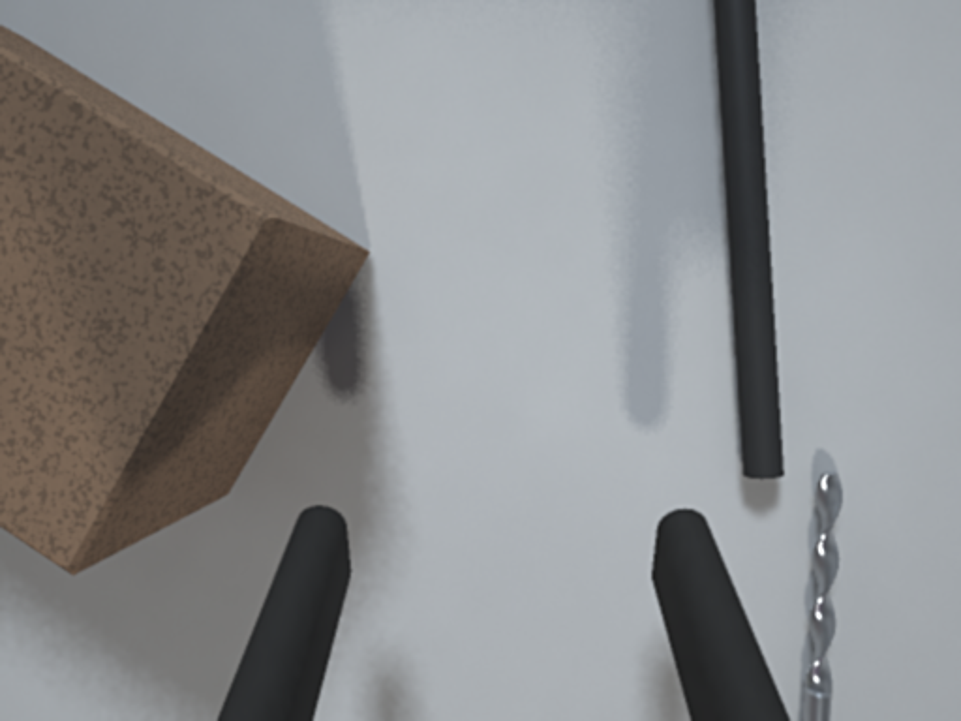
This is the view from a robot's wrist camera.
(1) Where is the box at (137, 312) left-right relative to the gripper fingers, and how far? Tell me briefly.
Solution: Approximately 1.7 inches left.
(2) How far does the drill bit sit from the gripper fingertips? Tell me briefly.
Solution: Close to 2.3 inches.
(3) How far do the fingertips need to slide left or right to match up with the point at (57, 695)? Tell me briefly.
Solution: About 3.3 inches left.
